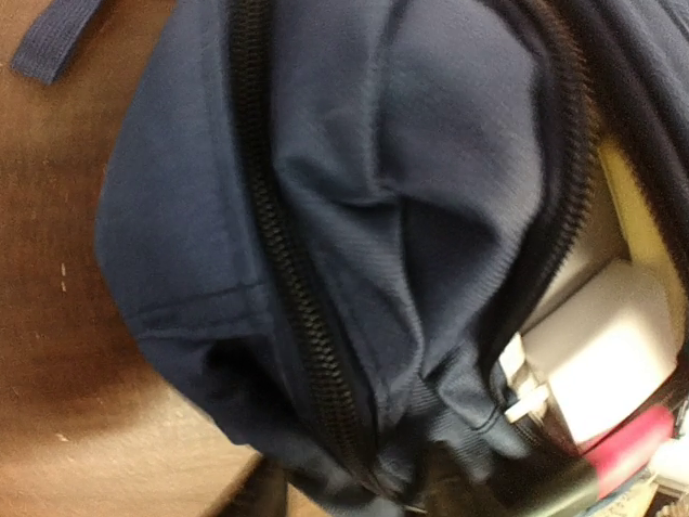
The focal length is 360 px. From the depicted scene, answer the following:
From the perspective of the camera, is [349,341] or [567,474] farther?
[567,474]

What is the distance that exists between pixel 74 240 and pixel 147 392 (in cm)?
6.2

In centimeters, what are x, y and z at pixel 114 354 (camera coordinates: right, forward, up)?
(-8.4, 11.1, -3.4)

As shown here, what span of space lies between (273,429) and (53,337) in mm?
91

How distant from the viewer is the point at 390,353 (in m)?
0.067

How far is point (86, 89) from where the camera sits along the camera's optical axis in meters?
0.098

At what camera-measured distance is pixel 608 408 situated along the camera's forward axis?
90mm

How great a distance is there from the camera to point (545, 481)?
9.7 cm

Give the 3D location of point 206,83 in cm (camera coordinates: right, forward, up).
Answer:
(-2.6, 6.0, 3.3)

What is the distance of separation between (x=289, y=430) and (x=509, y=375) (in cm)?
7.4

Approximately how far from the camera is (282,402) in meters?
0.072

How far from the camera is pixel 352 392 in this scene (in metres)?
0.067

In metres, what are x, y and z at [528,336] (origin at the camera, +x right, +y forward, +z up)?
(0.062, 0.110, -0.026)

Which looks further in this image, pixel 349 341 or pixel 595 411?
pixel 595 411

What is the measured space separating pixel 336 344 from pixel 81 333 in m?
0.100

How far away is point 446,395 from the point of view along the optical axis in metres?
0.094

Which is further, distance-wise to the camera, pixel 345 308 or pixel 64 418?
pixel 64 418

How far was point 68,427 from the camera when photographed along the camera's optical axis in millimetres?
99

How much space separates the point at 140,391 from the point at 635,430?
0.182 metres

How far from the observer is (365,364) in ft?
0.221

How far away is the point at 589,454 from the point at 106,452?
180 millimetres
